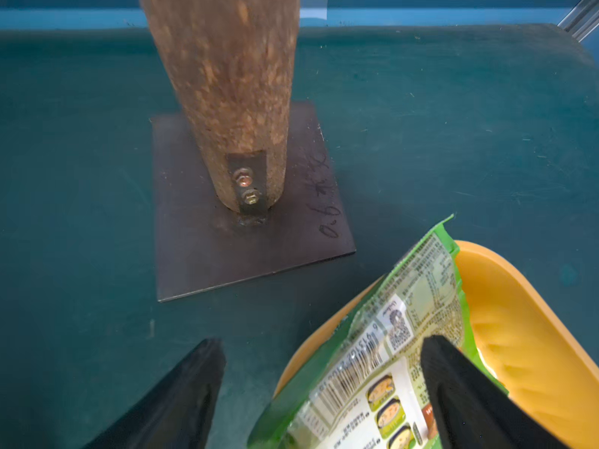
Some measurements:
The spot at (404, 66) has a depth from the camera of 10.9 inches.
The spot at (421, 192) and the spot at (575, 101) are 10.8 inches apart.
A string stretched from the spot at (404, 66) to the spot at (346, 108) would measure 3.9 inches.
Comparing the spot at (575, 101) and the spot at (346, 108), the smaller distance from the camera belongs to the spot at (346, 108).
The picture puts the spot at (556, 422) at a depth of 5.9 inches.
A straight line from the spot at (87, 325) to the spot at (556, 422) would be 11.8 inches long.
